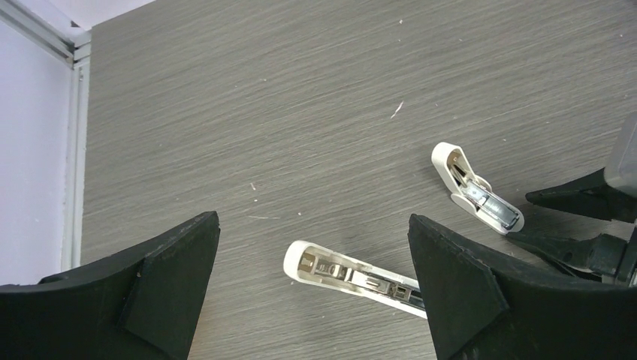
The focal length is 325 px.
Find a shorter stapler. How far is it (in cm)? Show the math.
Position in the image: (477, 191)
Endpoints: (459, 206), (486, 180)
Size in pixels = sqrt((486 - 459)**2 + (206 - 180)**2) = 37 px
True size ~ 3.4 cm
Depth = focal length * true size / size in pixels = 325 * 3.4 / 37 = 29.9 cm
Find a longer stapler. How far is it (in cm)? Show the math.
Position in the image: (353, 274)
Endpoints: (354, 294), (363, 261)
Size in pixels = sqrt((363 - 354)**2 + (294 - 261)**2) = 34 px
True size ~ 2.9 cm
Depth = focal length * true size / size in pixels = 325 * 2.9 / 34 = 27.7 cm
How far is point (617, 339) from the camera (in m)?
0.05
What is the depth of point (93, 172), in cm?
44.3
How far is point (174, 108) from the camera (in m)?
0.44
